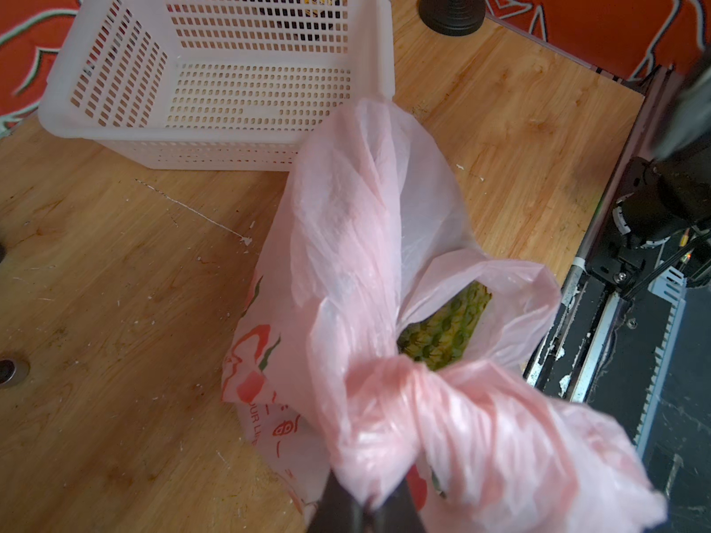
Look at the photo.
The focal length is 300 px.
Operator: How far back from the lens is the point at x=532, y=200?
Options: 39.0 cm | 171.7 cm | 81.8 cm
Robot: 39.0 cm
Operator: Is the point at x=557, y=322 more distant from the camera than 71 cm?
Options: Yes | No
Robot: No
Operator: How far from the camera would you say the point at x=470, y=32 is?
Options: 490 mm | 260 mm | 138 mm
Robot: 490 mm
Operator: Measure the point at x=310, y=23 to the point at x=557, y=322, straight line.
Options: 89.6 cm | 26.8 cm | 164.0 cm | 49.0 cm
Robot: 49.0 cm
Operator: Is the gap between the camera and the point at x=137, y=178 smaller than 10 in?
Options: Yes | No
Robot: No
